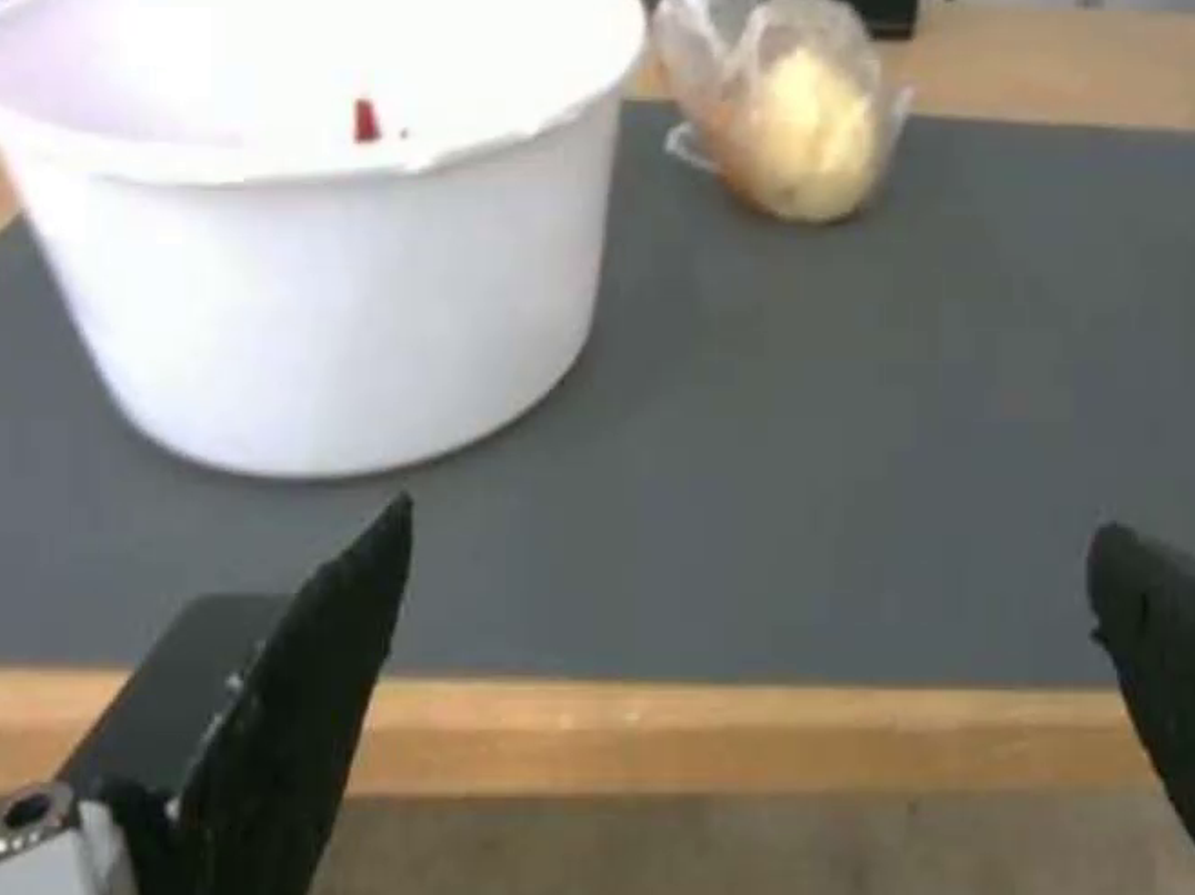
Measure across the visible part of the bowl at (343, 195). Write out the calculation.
Physical size ≈ 17.9 cm
Opposite edges: (19, 202), (610, 191)
Size in pixels = √((610 - 19)² + (202 - 191)²) = 591 px
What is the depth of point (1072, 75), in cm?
65.2
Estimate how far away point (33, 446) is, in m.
0.304
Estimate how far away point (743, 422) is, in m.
0.336
